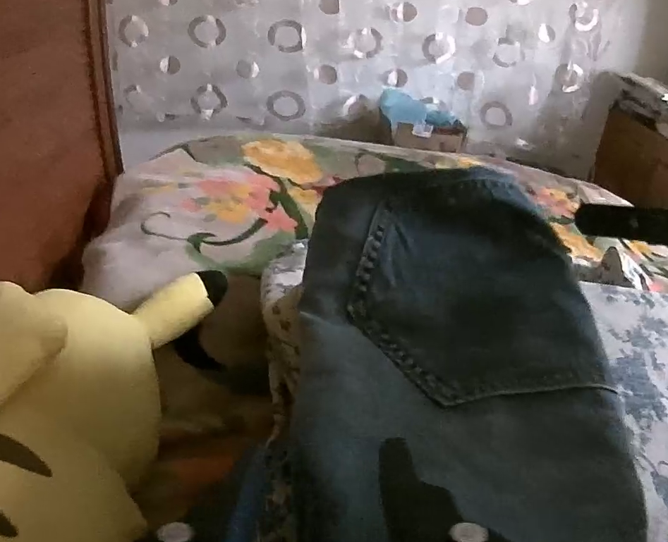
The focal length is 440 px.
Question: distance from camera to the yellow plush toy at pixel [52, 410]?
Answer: Around 0.268 m

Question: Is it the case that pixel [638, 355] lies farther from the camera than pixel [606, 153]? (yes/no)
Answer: No

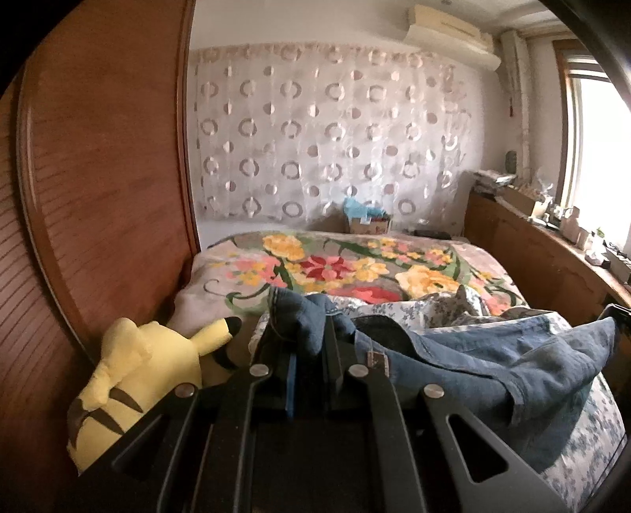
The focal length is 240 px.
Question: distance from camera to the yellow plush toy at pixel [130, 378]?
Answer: Around 0.294 m

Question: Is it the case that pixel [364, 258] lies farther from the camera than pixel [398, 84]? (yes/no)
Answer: No

